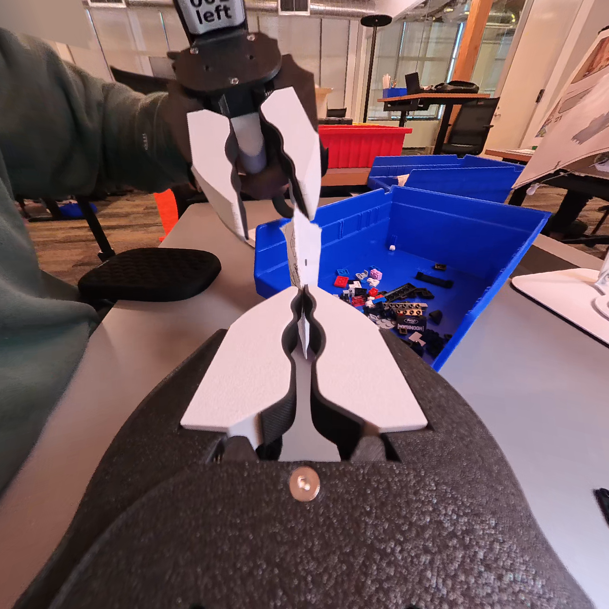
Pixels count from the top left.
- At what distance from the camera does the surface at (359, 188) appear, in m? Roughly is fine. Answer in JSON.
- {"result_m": 0.78}
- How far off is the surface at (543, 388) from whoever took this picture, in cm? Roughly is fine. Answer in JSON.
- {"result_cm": 23}
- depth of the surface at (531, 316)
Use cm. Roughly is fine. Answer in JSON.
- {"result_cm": 31}
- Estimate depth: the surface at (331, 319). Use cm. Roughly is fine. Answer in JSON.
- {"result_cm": 10}
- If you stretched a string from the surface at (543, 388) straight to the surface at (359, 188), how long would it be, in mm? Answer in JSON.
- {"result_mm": 698}
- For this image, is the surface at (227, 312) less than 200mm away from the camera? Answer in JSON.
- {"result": false}
